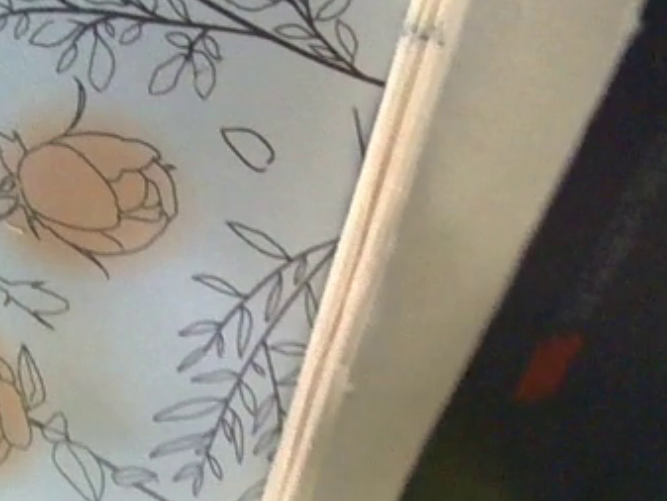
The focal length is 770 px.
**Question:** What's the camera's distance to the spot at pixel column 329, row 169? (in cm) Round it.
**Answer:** 10 cm

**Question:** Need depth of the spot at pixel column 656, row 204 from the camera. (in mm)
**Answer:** 81 mm

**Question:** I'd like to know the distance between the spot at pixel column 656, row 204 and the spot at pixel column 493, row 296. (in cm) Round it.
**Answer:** 2 cm

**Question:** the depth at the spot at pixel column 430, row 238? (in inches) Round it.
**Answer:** 3 in

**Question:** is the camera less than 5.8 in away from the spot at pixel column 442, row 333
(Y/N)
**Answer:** Y

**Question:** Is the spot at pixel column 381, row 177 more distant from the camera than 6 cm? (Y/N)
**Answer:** Y

